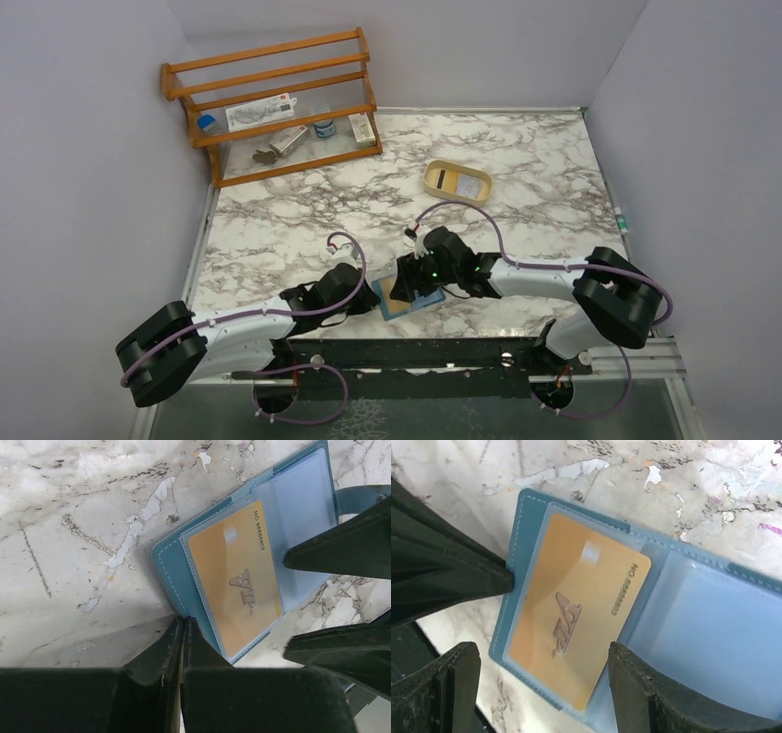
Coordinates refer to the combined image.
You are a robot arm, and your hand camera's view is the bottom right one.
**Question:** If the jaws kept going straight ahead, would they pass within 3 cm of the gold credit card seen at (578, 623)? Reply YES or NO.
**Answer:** YES

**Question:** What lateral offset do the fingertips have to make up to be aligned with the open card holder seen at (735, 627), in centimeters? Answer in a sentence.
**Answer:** Lining my fingers up with the open card holder seen at (735, 627) takes a sideways move of 7.5 cm right.

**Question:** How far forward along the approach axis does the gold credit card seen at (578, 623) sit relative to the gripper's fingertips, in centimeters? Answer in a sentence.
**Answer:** Looking down the gripper's axis, the fingertips are behind the gold credit card seen at (578, 623) by 2.2 cm.

